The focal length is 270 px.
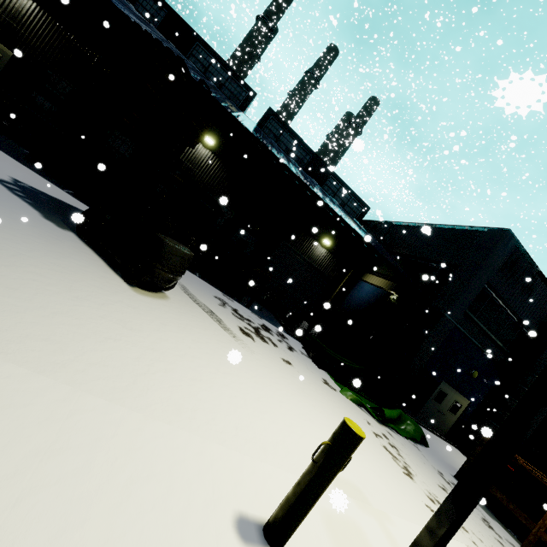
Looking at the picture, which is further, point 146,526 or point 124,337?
point 124,337

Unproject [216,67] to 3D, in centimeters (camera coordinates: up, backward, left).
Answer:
(1311, -1738, 361)

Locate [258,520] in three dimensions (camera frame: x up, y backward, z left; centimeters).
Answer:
(-214, -238, 13)

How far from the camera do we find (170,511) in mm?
1950

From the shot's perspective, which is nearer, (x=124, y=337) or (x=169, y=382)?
(x=169, y=382)

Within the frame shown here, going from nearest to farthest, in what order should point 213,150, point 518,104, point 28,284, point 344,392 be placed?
point 518,104, point 28,284, point 344,392, point 213,150

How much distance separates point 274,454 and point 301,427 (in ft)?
4.40

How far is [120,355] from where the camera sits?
3.38 metres

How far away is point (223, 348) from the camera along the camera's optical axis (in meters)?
5.82

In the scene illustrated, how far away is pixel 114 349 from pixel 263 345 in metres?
5.13

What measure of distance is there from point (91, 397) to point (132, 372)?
2.89 feet

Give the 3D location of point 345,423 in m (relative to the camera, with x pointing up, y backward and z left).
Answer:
(-1.24, -2.27, -0.60)

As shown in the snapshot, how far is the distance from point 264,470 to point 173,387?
1.46 metres

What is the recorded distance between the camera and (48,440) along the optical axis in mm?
1832

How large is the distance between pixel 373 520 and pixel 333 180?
20.8m

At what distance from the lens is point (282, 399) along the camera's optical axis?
214 inches

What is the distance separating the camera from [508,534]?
7355 millimetres

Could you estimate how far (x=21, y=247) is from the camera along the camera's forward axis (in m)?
4.10

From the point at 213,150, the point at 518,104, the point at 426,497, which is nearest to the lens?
the point at 518,104

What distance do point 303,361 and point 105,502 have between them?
8.50 meters

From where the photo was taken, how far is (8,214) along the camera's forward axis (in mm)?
4809

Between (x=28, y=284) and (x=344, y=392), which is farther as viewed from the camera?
(x=344, y=392)

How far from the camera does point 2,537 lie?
4.36ft
